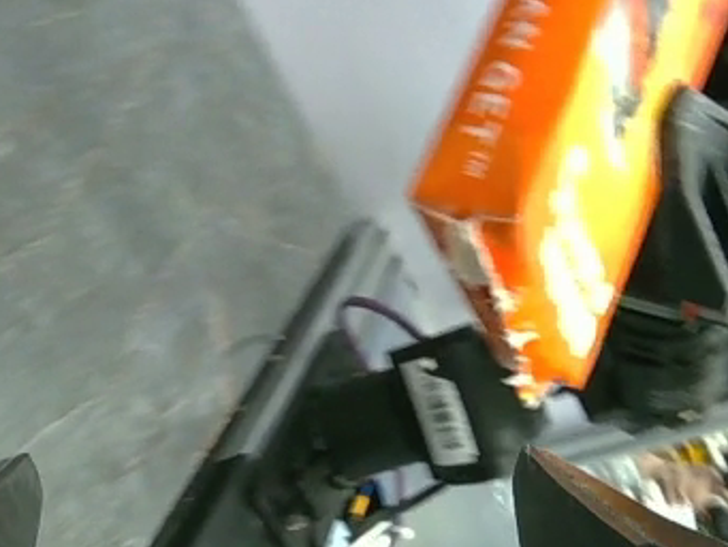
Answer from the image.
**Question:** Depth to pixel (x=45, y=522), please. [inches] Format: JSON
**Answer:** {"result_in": 12.4}

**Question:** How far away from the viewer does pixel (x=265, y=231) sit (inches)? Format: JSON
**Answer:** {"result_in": 23.2}

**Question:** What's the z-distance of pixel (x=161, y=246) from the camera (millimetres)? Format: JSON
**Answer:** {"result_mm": 465}

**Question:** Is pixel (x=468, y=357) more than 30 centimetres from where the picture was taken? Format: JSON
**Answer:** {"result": true}

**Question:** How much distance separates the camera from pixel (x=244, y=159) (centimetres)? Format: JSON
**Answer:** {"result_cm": 60.2}

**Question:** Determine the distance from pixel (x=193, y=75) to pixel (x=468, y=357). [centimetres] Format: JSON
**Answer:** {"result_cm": 27.6}

